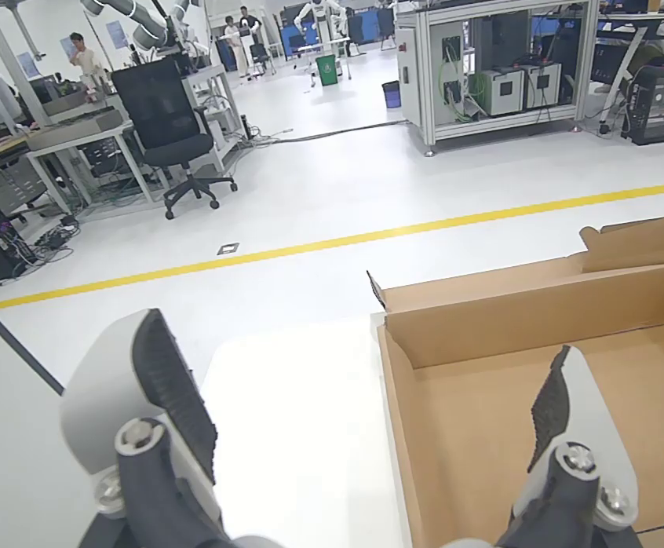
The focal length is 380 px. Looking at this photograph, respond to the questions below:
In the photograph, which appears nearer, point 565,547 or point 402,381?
point 565,547

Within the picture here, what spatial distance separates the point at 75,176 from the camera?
3.66 meters

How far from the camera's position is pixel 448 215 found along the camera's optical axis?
7.136 ft

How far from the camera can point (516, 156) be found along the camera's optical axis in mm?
2658

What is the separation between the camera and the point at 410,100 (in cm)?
321.5

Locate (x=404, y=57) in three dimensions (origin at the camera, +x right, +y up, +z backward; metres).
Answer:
(0.566, 1.673, -3.079)

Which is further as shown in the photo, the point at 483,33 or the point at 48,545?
the point at 483,33

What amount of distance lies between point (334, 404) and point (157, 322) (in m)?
0.31

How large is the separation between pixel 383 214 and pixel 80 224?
2720 millimetres

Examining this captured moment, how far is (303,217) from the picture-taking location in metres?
2.56

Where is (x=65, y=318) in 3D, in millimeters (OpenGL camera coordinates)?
(-1483, -244, -2129)

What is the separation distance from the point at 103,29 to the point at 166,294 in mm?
3441

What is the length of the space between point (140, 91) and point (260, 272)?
6.262 feet

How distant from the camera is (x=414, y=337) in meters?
0.38

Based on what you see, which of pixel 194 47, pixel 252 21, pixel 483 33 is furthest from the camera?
pixel 252 21

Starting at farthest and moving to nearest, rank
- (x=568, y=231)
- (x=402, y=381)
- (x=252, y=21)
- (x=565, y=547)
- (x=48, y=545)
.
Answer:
(x=252, y=21), (x=568, y=231), (x=48, y=545), (x=402, y=381), (x=565, y=547)

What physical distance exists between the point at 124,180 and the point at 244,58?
3384 millimetres

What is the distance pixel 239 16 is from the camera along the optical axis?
5.89m

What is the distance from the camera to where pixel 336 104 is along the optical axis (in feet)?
16.22

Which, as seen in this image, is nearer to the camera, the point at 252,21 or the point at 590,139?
the point at 590,139

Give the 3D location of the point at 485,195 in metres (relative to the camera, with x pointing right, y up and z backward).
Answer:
(0.928, 0.478, -2.284)

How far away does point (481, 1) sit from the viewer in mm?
2652

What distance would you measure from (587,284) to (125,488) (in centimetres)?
41.4
